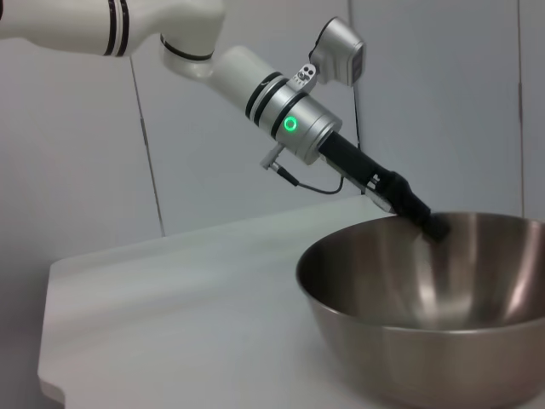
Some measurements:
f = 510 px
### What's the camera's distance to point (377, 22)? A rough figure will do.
34 inches from the camera.

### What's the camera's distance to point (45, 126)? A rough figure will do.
31 inches from the camera.

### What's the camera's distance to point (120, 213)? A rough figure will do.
34 inches from the camera.

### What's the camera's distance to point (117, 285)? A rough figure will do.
27 inches from the camera.

